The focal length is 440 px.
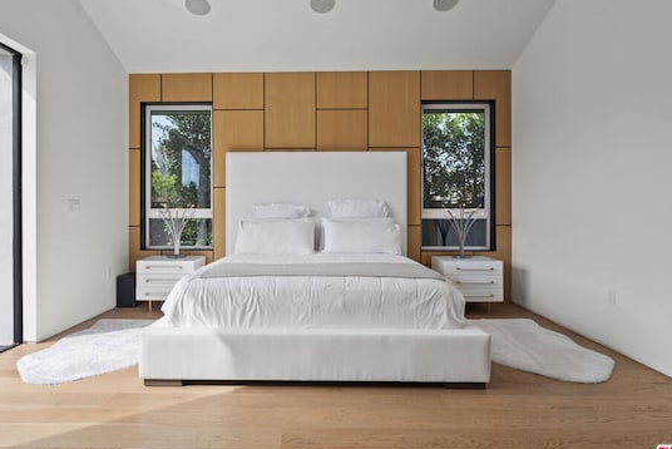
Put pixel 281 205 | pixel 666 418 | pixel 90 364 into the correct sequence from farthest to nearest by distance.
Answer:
pixel 281 205 → pixel 90 364 → pixel 666 418

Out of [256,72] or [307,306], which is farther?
[256,72]

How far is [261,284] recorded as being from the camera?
98.2 inches

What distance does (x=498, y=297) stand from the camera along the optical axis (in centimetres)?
421

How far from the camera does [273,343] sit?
241 centimetres

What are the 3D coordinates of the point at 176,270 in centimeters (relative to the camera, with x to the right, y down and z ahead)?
(-152, 43, 407)

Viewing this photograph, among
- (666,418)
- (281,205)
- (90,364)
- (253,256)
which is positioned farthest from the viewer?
(281,205)

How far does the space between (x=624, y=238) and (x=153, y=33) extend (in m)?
4.25

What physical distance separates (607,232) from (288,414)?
2.58m

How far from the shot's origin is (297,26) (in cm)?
404

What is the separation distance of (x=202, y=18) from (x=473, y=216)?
10.9ft

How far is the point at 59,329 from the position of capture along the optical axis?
3.36 meters

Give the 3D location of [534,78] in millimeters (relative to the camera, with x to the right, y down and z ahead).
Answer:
(1852, -1369, 4198)

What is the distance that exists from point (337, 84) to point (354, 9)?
2.67 ft

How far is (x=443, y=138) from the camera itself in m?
4.75

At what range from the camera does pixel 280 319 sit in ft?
8.09

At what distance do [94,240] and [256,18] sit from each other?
251 cm

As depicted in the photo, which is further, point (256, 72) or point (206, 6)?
point (256, 72)

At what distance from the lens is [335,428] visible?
1973 millimetres

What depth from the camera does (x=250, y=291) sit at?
2.47 metres

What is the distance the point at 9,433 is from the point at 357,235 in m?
2.80

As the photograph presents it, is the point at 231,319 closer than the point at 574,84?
Yes

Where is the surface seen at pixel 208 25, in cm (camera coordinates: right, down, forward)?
(-119, -185, 400)
